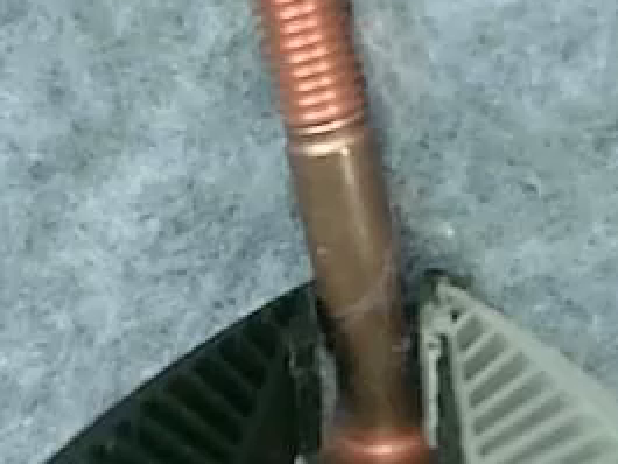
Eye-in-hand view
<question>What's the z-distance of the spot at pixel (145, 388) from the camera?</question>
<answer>10.8 centimetres</answer>
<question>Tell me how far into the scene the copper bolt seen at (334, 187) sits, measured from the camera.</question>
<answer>11.1 centimetres</answer>
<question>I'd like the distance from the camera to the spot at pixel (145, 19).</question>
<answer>11.4 centimetres</answer>
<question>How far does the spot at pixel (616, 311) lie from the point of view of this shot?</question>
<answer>12.2 centimetres</answer>
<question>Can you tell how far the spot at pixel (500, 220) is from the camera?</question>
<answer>11.9 centimetres</answer>
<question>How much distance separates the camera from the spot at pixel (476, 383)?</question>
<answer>10.7 centimetres</answer>
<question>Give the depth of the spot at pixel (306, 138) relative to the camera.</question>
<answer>11.0 centimetres</answer>
